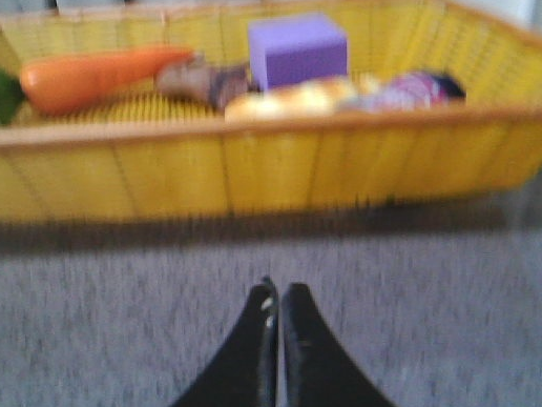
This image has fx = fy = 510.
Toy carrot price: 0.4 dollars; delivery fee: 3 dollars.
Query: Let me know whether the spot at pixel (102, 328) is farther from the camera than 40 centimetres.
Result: No.
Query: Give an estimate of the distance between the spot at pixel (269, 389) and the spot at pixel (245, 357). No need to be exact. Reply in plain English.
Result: The spot at pixel (269, 389) and the spot at pixel (245, 357) sit about 1 centimetre from each other.
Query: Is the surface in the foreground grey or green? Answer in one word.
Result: Grey.
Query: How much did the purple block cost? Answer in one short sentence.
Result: The photo can't tell us what the purple block cost.
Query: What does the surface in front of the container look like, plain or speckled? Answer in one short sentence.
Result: It looks speckled, with lighter flecks all over it.
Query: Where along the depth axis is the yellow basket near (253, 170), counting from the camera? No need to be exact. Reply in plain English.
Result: The yellow basket near (253, 170) has a depth from the camera of 23 centimetres.
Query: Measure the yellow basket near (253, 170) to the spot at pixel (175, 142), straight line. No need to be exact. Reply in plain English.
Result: The spot at pixel (175, 142) lies at a distance from the yellow basket near (253, 170) of about 4 centimetres.
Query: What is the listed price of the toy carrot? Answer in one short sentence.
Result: The toy carrot is listed at 0.4 dollars.
